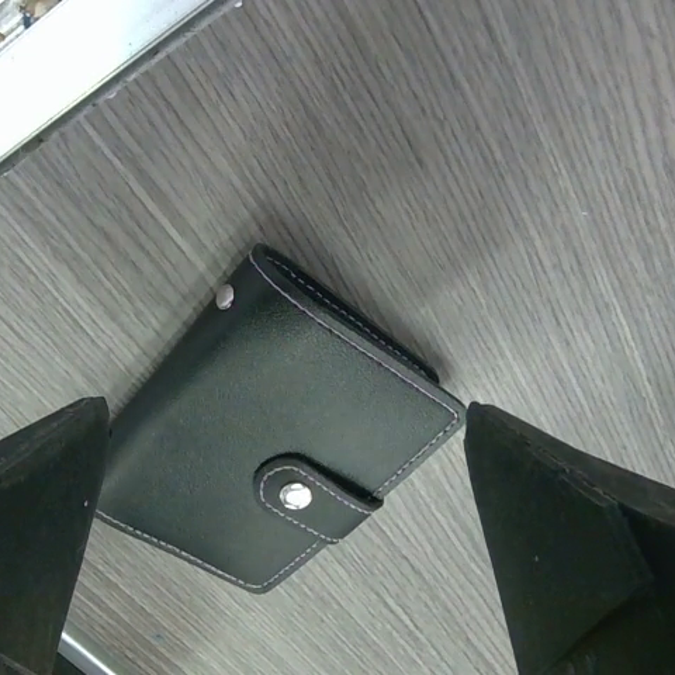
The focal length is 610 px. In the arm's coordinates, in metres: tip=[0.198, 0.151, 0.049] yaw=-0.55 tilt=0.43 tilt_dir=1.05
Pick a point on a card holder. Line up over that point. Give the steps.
Card holder: pixel (288, 414)
Where the gripper would land: (284, 372)
Gap right in the image ~ 0.002 m
Gap up in the image ~ -0.014 m
Image right, in the arm's axes = (cos(yaw), sin(yaw)) = (cos(-0.55), sin(-0.55)) = (0.853, -0.523)
Image up, in the arm's axes = (-sin(yaw), cos(yaw)) = (0.523, 0.853)
Move = gap right * image right + gap up * image up = 0.002 * (0.853, -0.523) + (-0.014) * (0.523, 0.853) = (-0.006, -0.013) m
New position = tip + move = (0.198, 0.151) + (-0.006, -0.013) = (0.192, 0.138) m
Distance to move = sqrt((-0.006)**2 + (-0.013)**2) = 0.014 m
Lined up to begin with (within 0.02 m)? 0.014 < 0.02, so yes
